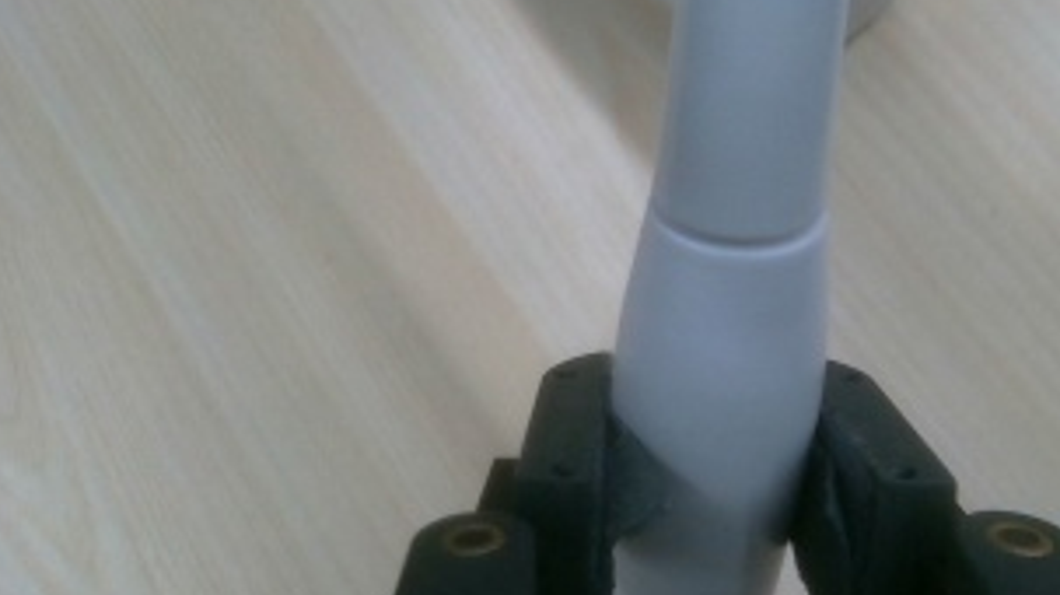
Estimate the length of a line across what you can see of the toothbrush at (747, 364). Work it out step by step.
Actual size ≈ 2.2 cm
Edge pixels: (618, 356), (821, 370)
Apparent size = √((821 - 618)² + (370 - 356)²) = 203 px
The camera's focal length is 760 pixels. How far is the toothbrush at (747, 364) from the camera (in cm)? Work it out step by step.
Distance from the camera = focal length · actual size / apparent size = 760 · 2.2 / 203 = 8.2 cm
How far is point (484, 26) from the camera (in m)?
0.232
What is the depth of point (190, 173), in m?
0.220
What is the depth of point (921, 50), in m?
0.235
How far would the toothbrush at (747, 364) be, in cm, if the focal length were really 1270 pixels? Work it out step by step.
Distance from the camera = focal length · actual size / apparent size = 1270 · 2.2 / 203 = 13.8 cm
